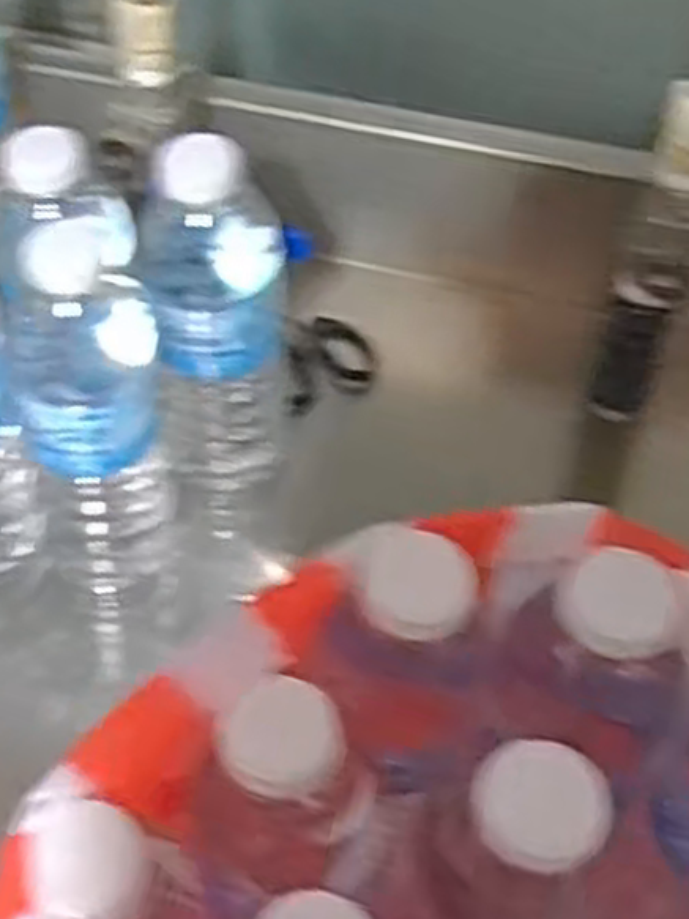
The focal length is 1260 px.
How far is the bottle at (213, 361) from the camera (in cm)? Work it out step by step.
Opposite edges: (213, 131), (213, 535)
True span ≈ 18.6 cm
Apparent span = 535 − 131 = 404 px
Distance = focal length × true span ÷ apparent span = 1260 × 18.6 ÷ 404 = 58.0 cm
